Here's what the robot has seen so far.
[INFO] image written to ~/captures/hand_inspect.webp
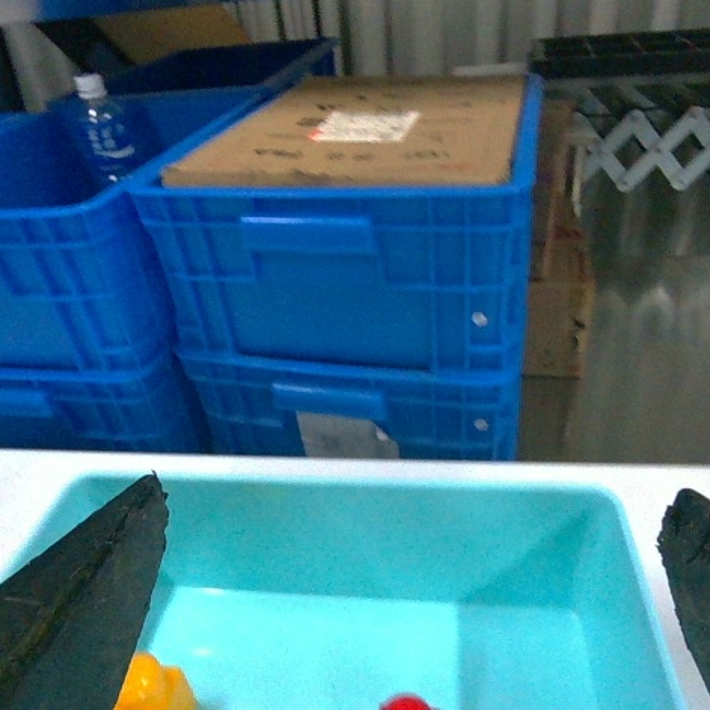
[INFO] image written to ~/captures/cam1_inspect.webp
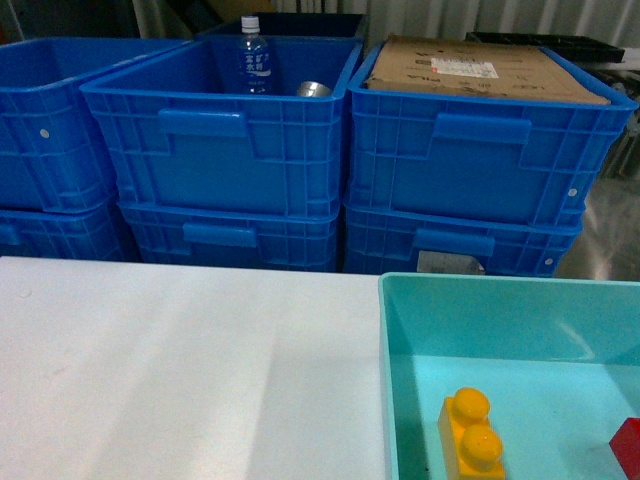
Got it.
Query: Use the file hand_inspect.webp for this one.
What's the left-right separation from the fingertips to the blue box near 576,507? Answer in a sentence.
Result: I'd say 0.107 m to the right.
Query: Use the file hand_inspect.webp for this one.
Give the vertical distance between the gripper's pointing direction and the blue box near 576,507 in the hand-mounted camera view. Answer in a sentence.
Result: Go 0.163 m down.
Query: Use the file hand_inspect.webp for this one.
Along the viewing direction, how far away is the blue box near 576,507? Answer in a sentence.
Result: It's roughly 0.329 m from the lens.
